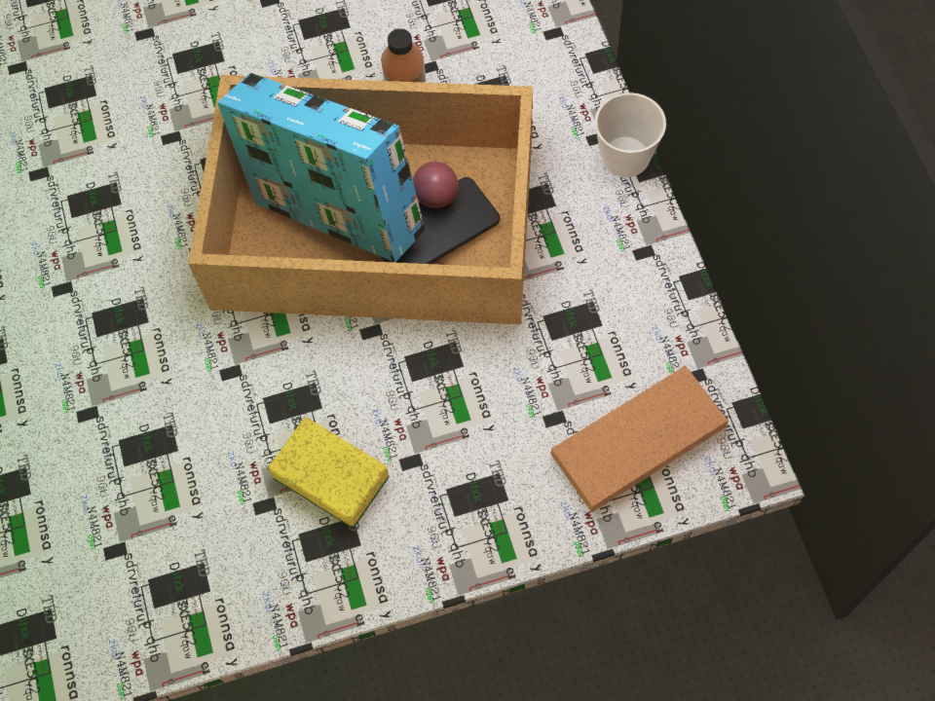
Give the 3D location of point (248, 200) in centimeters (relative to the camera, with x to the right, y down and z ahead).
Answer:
(-27.6, -19.0, 169.0)

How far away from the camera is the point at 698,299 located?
161.5 cm

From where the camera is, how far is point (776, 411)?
7.691 ft

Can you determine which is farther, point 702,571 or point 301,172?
point 702,571

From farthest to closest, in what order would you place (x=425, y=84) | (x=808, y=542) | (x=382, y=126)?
(x=808, y=542) → (x=425, y=84) → (x=382, y=126)

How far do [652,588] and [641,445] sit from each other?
0.94m

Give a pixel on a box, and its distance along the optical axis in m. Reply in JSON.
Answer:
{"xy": [638, 438], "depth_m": 1.520}

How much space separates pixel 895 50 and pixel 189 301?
1.83 m

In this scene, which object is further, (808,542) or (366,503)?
(808,542)

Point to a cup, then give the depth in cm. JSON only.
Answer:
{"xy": [629, 132], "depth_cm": 170.1}

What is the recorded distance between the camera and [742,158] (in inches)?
84.17

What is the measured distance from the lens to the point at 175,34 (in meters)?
1.80

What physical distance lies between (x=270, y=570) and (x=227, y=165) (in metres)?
0.49

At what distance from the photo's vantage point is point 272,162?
1575mm

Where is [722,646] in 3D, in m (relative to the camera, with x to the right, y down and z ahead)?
(0.446, 0.520, 2.343)

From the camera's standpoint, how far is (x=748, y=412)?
1.55 meters

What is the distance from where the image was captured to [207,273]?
154.0 centimetres

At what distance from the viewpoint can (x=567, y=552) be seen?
1492 millimetres

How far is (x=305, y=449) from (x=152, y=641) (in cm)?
26.7
